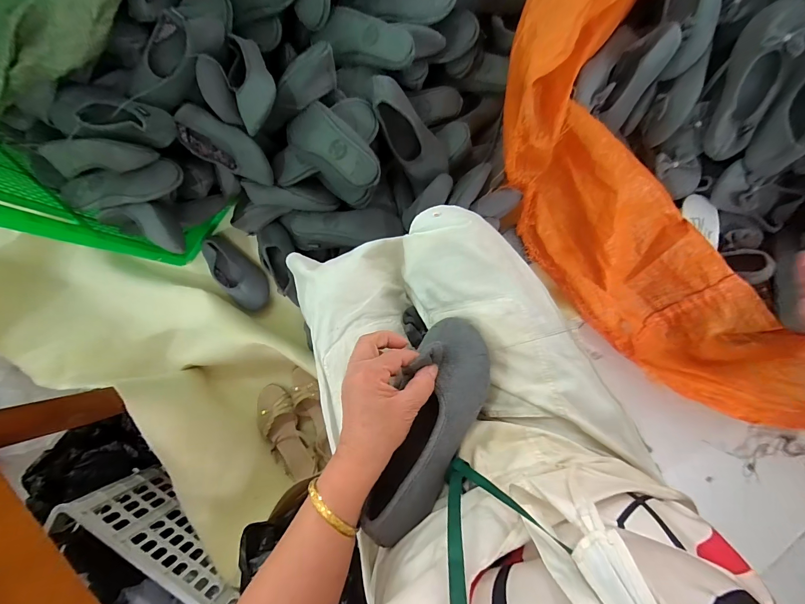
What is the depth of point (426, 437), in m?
0.33
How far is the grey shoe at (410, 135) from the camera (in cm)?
71.2
